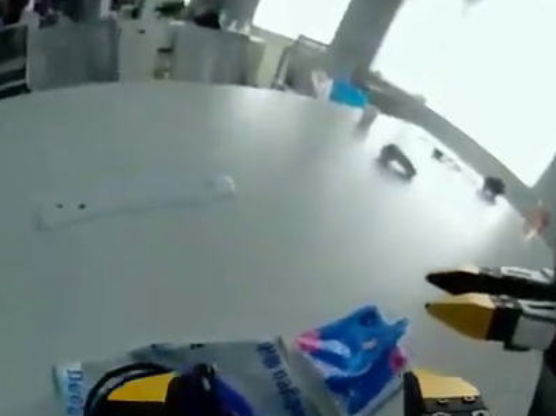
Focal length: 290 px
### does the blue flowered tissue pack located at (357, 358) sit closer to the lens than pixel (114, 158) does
yes

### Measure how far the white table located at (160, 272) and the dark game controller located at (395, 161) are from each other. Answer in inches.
31.2in

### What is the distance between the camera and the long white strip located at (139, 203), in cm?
37.3cm

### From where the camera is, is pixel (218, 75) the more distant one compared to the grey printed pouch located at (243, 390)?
yes

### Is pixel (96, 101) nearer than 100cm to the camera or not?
yes

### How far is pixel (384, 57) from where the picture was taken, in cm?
230.5cm

